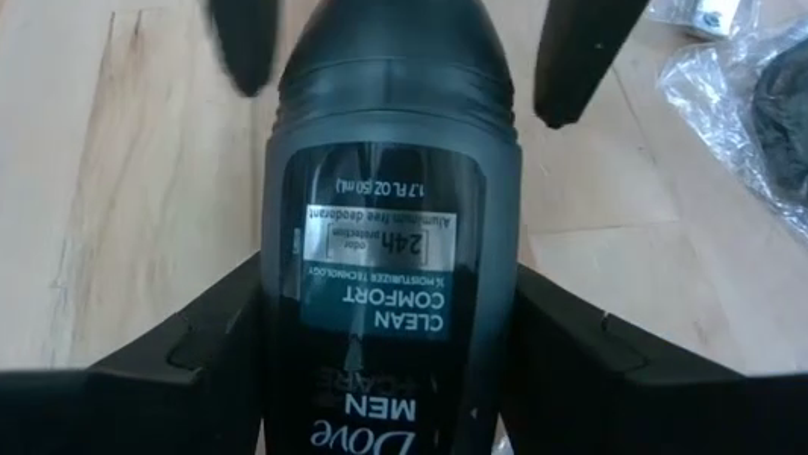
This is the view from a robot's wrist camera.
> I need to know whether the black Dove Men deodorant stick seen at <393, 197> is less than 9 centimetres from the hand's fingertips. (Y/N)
Y
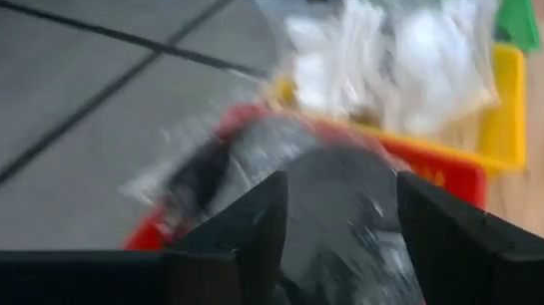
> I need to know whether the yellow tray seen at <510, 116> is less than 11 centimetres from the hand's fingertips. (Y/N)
N
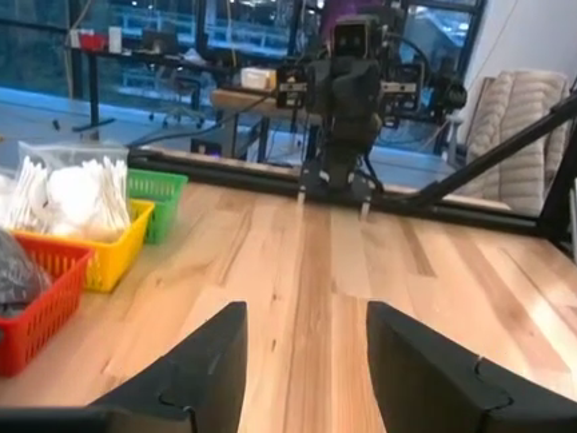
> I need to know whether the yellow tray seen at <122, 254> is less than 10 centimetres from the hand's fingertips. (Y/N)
N
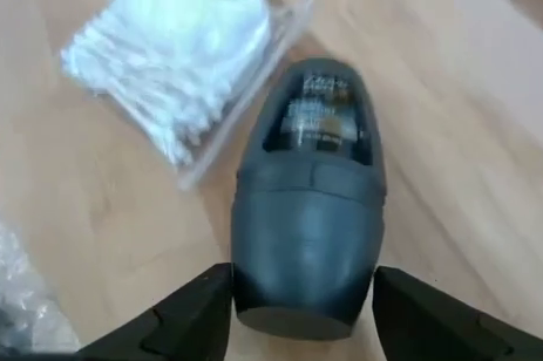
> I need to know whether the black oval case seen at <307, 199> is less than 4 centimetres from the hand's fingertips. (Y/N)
Y
